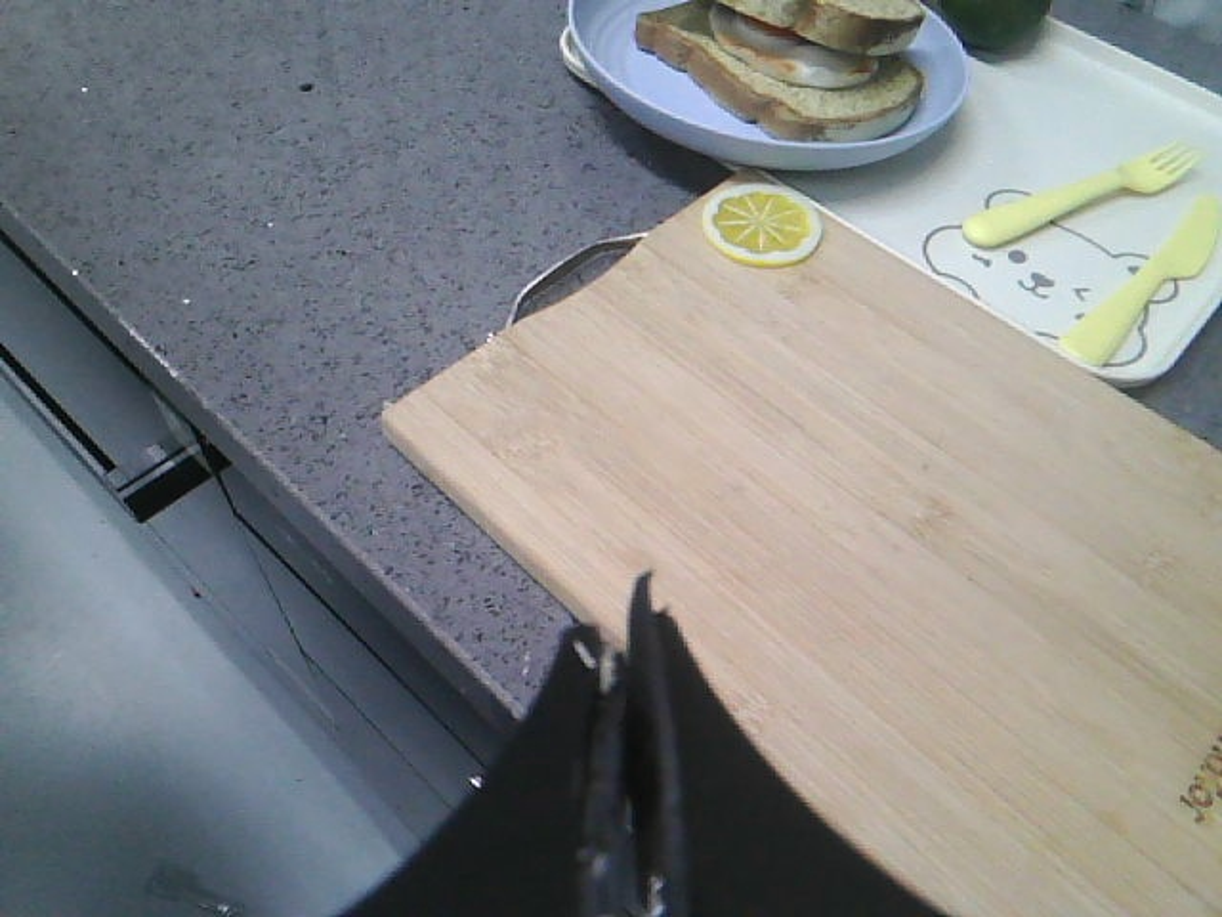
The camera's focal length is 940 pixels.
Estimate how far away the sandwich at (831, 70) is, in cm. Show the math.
Actual span ≈ 13.1 cm
Opposite edges: (678, 70), (917, 70)
Apparent span = 917 − 678 = 239 px
Distance = focal length × actual span / apparent span = 940 × 13.1 / 239 = 51.5 cm
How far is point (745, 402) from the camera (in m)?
0.394
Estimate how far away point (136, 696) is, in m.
1.114
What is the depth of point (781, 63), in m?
0.496
